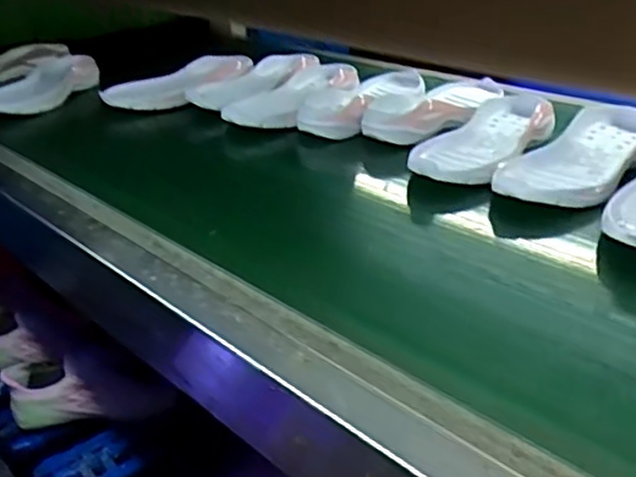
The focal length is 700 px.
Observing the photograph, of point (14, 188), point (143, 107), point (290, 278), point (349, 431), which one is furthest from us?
point (143, 107)

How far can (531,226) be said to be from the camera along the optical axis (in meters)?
0.688

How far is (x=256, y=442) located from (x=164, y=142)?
0.510 m

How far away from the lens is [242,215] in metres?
0.694

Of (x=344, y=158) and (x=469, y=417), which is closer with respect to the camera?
(x=469, y=417)

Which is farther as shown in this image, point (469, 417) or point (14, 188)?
point (14, 188)

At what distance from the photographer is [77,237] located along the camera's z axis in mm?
601

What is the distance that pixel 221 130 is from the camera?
2.997 ft

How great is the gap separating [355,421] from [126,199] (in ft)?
1.321

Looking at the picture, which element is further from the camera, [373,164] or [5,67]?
[5,67]

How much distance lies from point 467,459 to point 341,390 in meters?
0.085

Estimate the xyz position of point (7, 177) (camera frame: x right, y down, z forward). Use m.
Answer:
(-0.327, -0.064, 0.723)

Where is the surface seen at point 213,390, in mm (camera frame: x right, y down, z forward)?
(-78, 114, 518)

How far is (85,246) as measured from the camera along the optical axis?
595mm

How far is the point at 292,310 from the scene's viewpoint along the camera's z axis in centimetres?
52.3

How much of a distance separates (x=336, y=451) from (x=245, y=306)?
0.144m

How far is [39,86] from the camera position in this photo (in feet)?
3.157

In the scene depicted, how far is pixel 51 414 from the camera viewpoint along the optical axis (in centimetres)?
97.5

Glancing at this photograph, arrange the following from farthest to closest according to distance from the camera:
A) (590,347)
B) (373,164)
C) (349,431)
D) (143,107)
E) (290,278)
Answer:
1. (143,107)
2. (373,164)
3. (290,278)
4. (590,347)
5. (349,431)

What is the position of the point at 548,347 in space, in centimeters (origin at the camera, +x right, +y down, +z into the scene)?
(15.6, 7.4, 48.1)

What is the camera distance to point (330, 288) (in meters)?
0.559

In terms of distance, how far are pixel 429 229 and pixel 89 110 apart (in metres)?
0.540

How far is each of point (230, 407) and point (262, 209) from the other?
262 millimetres
